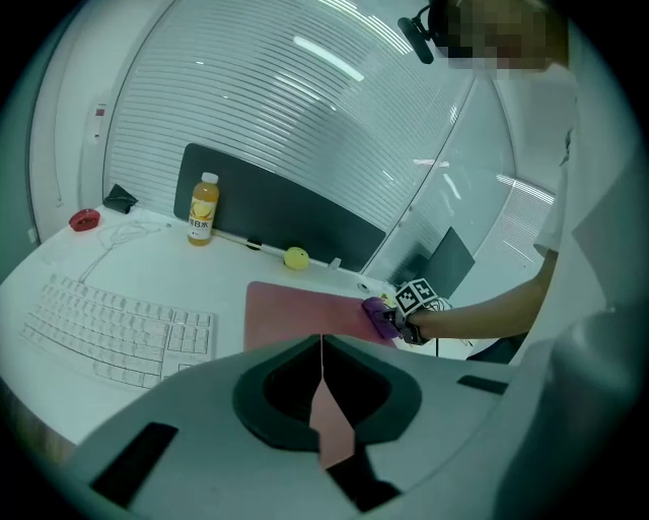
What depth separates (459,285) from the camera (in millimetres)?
1237

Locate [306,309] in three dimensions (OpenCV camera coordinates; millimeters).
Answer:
(-39, 126, 393)

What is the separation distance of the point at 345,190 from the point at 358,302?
41.7 centimetres

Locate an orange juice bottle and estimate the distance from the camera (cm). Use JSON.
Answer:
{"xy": [202, 208], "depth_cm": 31.2}

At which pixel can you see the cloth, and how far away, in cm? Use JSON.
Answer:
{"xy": [376, 311], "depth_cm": 47.9}

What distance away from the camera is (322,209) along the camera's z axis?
0.513m

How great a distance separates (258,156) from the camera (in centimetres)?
39.0

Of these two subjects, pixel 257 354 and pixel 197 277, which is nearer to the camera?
pixel 257 354

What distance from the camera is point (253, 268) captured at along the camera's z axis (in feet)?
1.375

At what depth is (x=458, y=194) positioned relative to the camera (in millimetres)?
696

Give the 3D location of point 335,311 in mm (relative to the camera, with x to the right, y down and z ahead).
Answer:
(41, 149, 444)

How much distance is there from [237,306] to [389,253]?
2.425 ft

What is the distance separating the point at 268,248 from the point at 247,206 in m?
0.159

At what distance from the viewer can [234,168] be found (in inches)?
14.22

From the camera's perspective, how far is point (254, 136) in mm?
352

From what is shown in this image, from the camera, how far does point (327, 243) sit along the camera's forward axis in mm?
597

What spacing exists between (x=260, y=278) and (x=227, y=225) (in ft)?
0.727

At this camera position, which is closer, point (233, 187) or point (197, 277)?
point (197, 277)

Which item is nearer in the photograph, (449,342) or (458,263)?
(449,342)
